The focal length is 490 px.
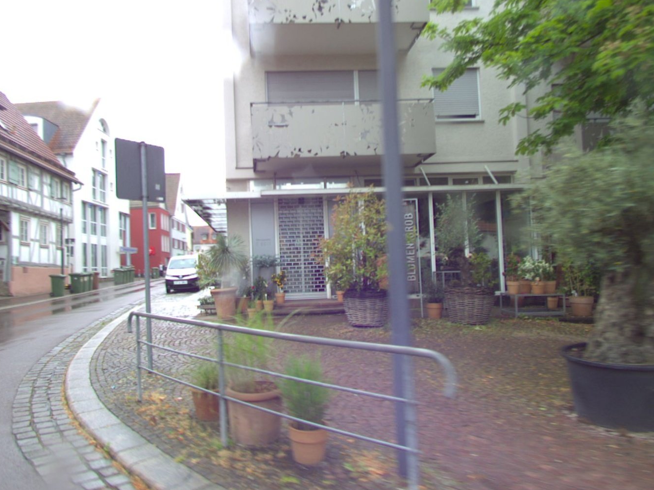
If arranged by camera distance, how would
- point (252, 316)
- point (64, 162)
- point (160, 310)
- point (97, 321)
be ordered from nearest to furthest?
point (252, 316) < point (97, 321) < point (160, 310) < point (64, 162)

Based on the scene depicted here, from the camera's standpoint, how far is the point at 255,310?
10320mm

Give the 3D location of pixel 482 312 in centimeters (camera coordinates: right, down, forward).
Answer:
(250, 107, 823)

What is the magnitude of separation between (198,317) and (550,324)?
6.62 meters

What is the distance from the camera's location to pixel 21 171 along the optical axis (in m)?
23.8

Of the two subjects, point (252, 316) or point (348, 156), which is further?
point (348, 156)

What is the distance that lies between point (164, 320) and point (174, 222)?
2343 inches

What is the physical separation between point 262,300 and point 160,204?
5367cm

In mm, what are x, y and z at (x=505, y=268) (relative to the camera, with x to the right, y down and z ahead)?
(3983, 517, 11473)

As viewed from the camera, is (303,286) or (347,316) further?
(303,286)

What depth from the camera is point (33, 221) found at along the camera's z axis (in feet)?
82.7

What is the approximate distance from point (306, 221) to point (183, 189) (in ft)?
208

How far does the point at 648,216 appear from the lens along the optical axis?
13.8ft

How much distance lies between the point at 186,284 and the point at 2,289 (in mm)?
8957

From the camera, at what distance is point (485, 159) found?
40.2ft

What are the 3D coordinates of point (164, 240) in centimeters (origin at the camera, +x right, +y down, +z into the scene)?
(-2083, -63, 6081)

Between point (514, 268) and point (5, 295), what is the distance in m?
21.4

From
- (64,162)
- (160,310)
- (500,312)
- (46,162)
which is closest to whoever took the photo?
(500,312)

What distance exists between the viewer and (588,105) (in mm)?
7543

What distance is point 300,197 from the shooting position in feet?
38.2

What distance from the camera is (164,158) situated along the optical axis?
6316mm

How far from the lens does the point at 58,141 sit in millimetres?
35233

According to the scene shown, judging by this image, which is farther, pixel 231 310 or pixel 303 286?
pixel 303 286
